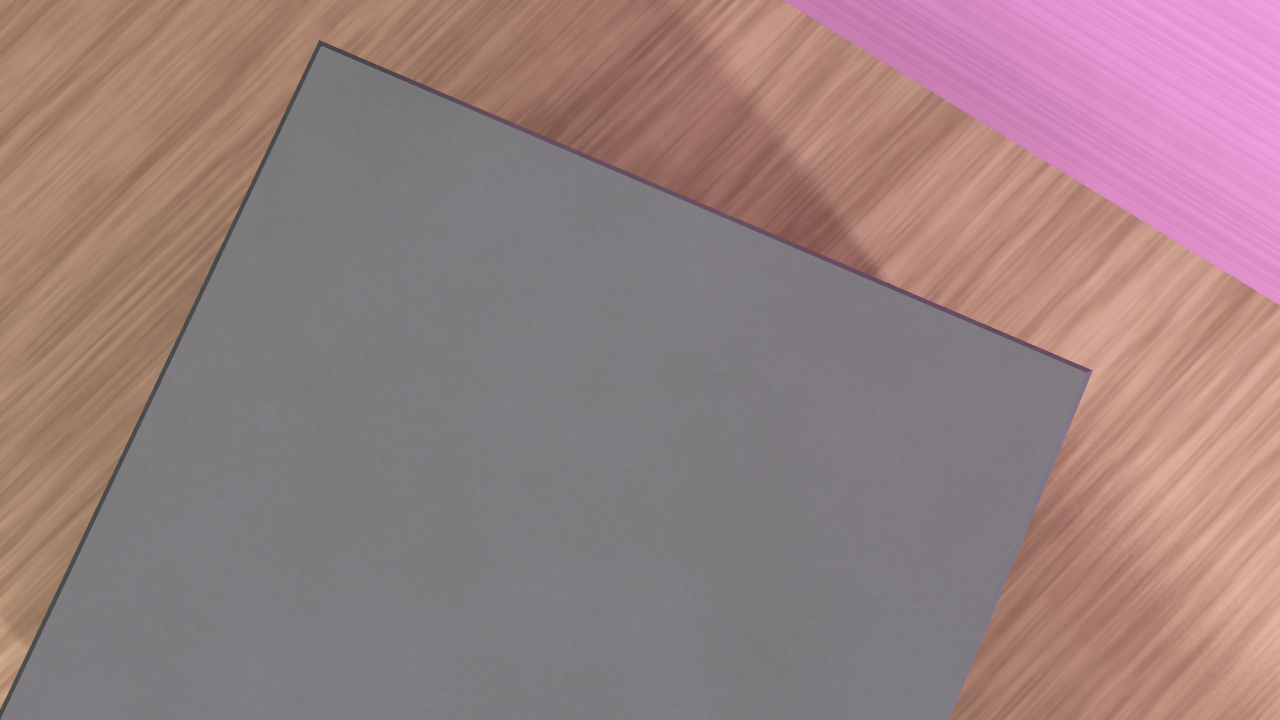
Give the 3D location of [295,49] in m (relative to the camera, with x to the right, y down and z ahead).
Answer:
(-0.059, -0.053, 0.383)

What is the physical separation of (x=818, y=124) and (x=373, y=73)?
10.1 cm

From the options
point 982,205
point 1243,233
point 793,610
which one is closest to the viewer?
point 793,610

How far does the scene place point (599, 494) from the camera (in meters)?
0.30

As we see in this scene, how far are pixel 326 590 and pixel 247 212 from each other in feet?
0.17

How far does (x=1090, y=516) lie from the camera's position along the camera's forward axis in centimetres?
37.1

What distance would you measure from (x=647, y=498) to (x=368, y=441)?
1.48 inches

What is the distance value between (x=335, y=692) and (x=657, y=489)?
1.95 inches

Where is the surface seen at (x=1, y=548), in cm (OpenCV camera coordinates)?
(-10.5, 3.1, 37.0)

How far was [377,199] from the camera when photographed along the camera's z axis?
0.30 metres

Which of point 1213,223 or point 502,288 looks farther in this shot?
point 1213,223

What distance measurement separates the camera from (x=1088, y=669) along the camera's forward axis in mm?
367

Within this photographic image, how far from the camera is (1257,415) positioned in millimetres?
373

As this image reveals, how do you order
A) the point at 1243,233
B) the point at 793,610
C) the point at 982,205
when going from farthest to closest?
1. the point at 982,205
2. the point at 1243,233
3. the point at 793,610

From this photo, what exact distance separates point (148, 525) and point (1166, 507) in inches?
6.66

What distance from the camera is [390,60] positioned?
0.38 metres

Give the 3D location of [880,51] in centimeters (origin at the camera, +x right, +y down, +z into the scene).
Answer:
(4.1, -5.2, 37.9)

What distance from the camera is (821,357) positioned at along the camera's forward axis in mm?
299

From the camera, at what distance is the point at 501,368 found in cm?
29.9

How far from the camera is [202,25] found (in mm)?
384

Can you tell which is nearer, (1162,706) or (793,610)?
(793,610)

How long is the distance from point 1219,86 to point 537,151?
0.309 feet
